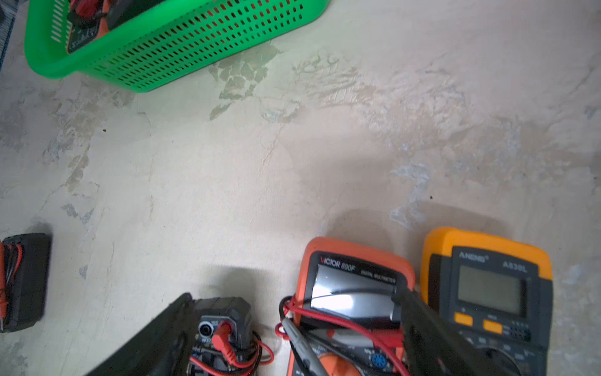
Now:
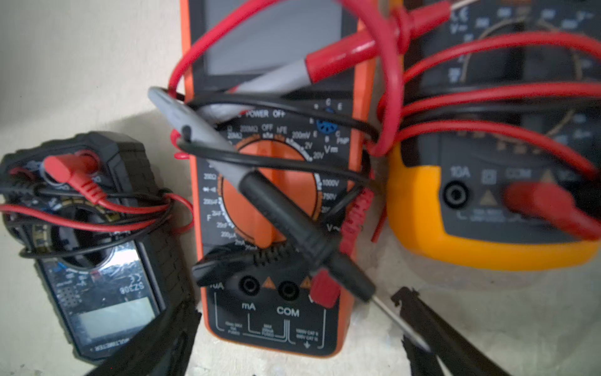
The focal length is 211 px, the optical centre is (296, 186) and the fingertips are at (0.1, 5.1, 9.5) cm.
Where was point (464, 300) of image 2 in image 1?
out of view
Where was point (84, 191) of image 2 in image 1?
[227, 356]
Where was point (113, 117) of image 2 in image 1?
[225, 263]
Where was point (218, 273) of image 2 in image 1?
out of view
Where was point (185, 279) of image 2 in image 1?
out of view
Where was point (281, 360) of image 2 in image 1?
out of view
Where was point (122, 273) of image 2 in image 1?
out of view
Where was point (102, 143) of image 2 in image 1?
[237, 315]
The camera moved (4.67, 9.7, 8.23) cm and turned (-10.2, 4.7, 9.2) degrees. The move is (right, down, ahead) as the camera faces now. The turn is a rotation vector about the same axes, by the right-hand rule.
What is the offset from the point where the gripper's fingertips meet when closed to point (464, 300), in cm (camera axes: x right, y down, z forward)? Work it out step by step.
Same point in image 1: out of view, so can't triangulate
Depth ≈ 11.2 cm
Right of the camera ≈ 8.9 cm
Down from the camera ≈ 5.6 cm
From the fingertips = (right, down, depth) - fingertips = (8.9, 5.6, 11.2) - (0.1, 5.1, 9.5) = (8.8, 0.5, 1.7) cm
Between the fingers? no
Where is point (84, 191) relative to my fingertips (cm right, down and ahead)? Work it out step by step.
Same point in image 1: (227, 356)
Lens distortion: small
Without the rotation = (227, 356) rotated by (10.2, -4.7, -9.2) degrees = (240, 313)
Shift in x = 240 - 84 = 156 px
Pixels from centre = 240 - 296 = -56 px
Depth = (focal length * move right - pixels from centre * move ahead) / shift = (211 * 4.67 - (-56) * 8.23) / 156 = (985.37 - (-460.88)) / 156 = 1446.25 / 156 = 9.3 cm
Right of the camera = (x - centre x) * depth / focal length = (84 - 296) * 9.3 / 211 = -9.3 cm
Down from the camera = (y - centre y) * depth / focal length = (191 - 186) * 9.3 / 211 = 0.2 cm
From the fingertips = (right, down, depth) - fingertips = (-9.3, 0.2, 9.3) - (0.1, 5.1, 9.5) = (-9.4, -4.9, -0.2) cm
Between the fingers? no
